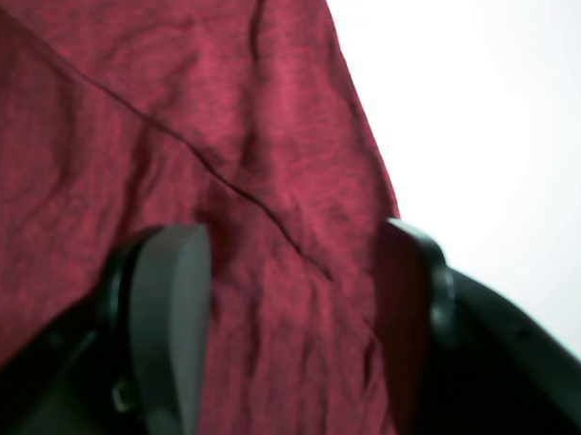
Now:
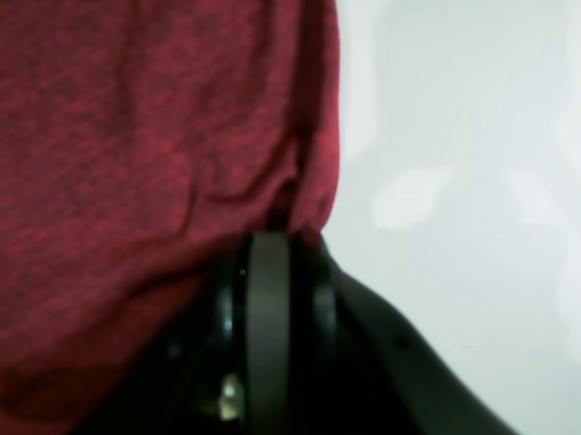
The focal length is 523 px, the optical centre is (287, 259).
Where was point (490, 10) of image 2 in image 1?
out of view
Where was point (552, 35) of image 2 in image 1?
out of view
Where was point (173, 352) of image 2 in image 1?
on the gripper
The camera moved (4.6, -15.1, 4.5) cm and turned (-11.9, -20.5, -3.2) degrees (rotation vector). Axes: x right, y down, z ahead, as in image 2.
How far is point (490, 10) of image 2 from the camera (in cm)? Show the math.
Same point in image 1: out of view, so can't triangulate
Estimated depth: about 10.5 cm
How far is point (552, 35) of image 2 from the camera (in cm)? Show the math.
Same point in image 1: out of view, so can't triangulate
Estimated depth: about 10.6 cm
